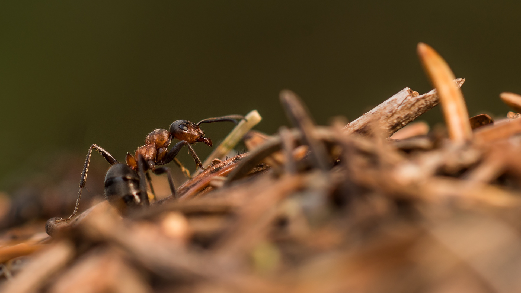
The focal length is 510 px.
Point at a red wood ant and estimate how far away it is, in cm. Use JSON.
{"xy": [145, 160], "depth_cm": 2.5}
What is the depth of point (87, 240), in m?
0.012
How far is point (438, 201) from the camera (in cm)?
1.1
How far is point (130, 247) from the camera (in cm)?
1.1
